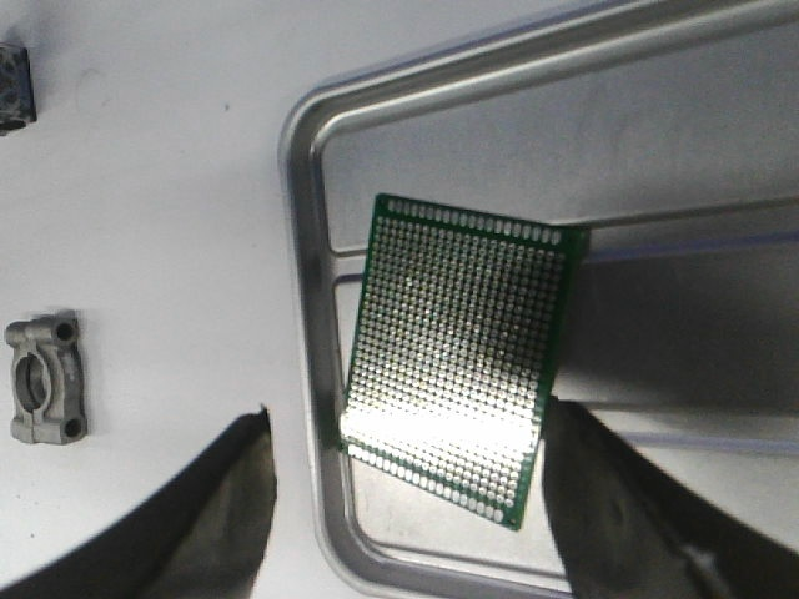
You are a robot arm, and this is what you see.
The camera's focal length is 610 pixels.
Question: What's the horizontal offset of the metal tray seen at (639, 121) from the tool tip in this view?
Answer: Compared with the fingertips, the metal tray sits off to the side by 52 mm to the right.

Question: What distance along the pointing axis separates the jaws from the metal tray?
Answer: The forward distance from the fingertips along the approach axis to the metal tray is 47 mm.

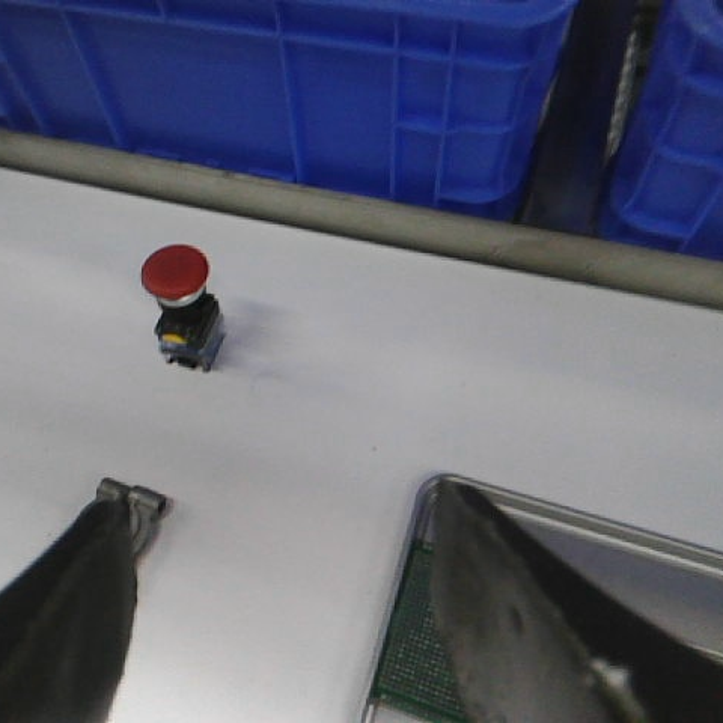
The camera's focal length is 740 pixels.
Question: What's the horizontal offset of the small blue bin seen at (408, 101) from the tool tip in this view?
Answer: Compared with the fingertips, the small blue bin seen at (408, 101) sits off to the side by 72 mm to the right.

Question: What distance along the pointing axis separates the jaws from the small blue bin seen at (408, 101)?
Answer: The forward distance from the fingertips along the approach axis to the small blue bin seen at (408, 101) is 332 mm.

